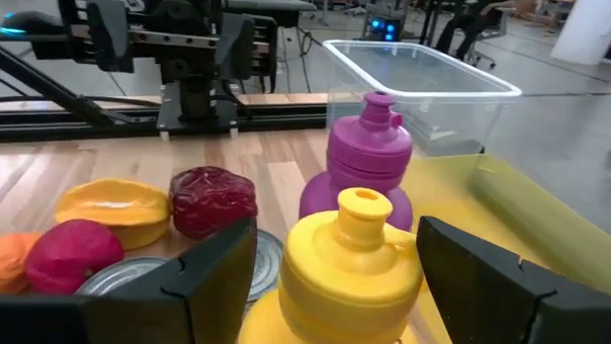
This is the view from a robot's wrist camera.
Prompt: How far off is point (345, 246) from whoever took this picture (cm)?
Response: 10.1 centimeters

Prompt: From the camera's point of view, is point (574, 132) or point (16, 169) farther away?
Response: point (574, 132)

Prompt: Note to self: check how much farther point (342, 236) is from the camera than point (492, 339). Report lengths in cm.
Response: 3.1 centimeters

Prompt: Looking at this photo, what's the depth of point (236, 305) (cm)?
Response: 8.6 centimeters

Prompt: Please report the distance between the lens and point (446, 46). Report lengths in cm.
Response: 451.6 centimeters

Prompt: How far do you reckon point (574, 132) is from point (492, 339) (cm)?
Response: 365.9 centimeters

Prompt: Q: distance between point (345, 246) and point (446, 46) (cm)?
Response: 512.8 centimeters

